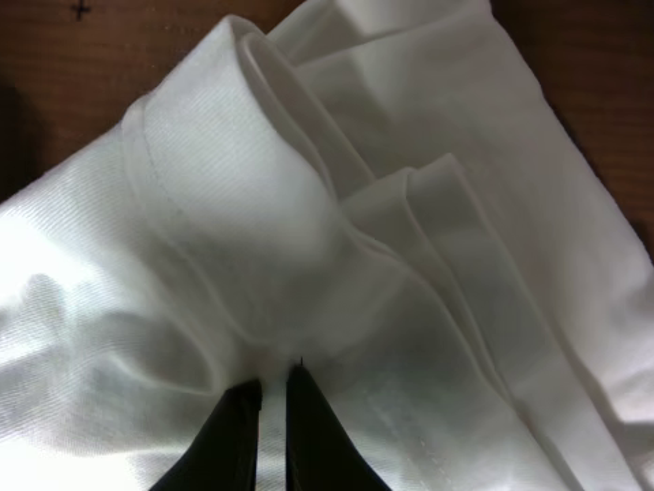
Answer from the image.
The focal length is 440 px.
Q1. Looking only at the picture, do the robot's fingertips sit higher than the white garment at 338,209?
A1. No.

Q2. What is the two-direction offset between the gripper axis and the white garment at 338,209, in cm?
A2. The in-plane displacement from the gripper axis to the white garment at 338,209 amounts to 1.5 centimeters to the right and 3.6 centimeters up.

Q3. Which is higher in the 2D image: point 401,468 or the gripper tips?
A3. In the 2D image, the gripper tips appear higher than point 401,468.

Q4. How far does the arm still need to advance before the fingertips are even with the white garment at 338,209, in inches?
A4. That'd be 0.9 inches.

